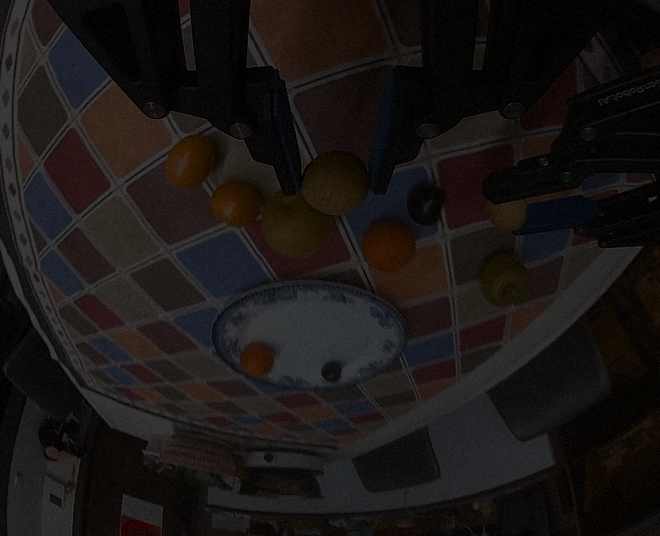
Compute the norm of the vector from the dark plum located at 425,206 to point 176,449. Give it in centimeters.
About 79.2 cm
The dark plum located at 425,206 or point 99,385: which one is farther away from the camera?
Point 99,385
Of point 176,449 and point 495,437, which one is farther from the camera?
Point 495,437
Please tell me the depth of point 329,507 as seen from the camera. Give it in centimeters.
About 152.2 cm
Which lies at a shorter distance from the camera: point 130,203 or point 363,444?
Point 130,203
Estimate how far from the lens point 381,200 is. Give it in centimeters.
About 21.1 cm
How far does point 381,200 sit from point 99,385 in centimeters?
About 70.9 cm
